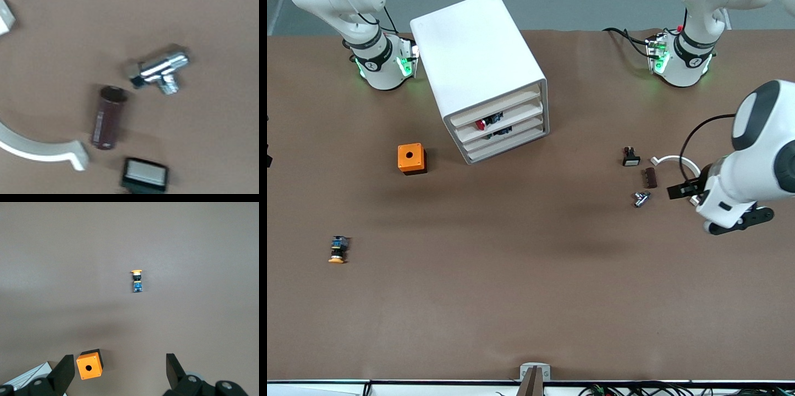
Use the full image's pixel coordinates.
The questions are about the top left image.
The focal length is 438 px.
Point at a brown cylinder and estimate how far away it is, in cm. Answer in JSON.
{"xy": [107, 116], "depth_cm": 43.6}
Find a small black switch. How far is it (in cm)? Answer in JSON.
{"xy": [142, 180], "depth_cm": 46.3}
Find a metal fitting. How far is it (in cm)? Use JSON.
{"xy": [161, 69], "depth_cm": 41.5}
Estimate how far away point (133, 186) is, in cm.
46.2
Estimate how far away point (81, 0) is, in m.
0.416
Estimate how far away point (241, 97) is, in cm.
43.8
